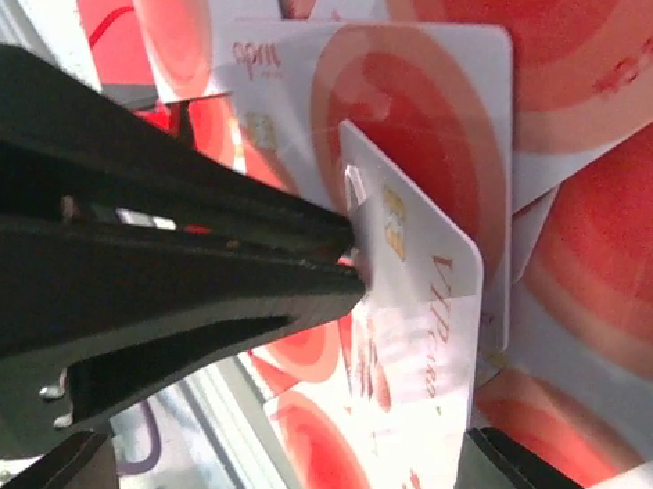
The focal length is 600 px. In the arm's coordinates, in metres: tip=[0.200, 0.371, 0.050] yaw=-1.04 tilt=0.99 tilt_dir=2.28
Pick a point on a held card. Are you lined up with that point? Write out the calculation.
Held card: pixel (420, 327)
Spot straight below the gripper: (444, 376)
Gap right in the picture ~ -0.009 m
Gap up in the picture ~ 0.005 m
Picture right, in the arm's axes = (cos(yaw), sin(yaw)) = (cos(-1.04), sin(-1.04)) = (0.506, -0.862)
Picture up, in the arm's axes = (-sin(yaw), cos(yaw)) = (0.862, 0.506)
Move = gap right * picture right + gap up * picture up = -0.009 * (0.506, -0.862) + 0.005 * (0.862, 0.506) = (0.000, 0.010) m
New position = tip + move = (0.200, 0.371) + (0.000, 0.010) = (0.200, 0.381) m
Length of the move = sqrt(0.000**2 + 0.010**2) = 0.010 m
Lined up (within 0.02 m)? 0.010 < 0.02, so yes
